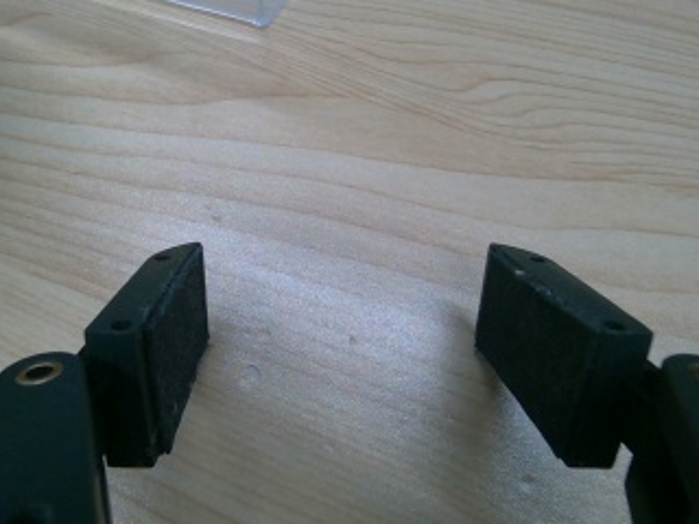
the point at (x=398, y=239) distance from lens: 12.5cm
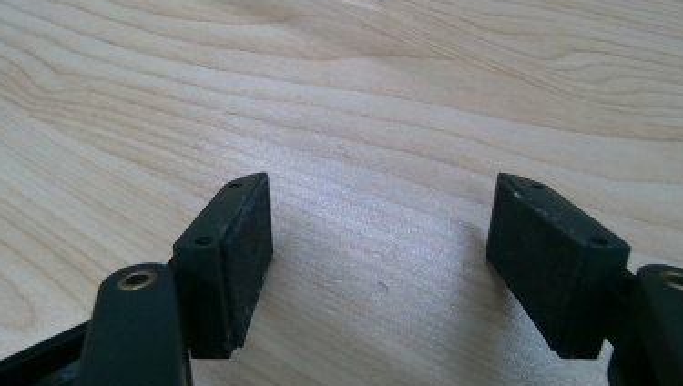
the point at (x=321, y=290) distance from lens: 10.5cm
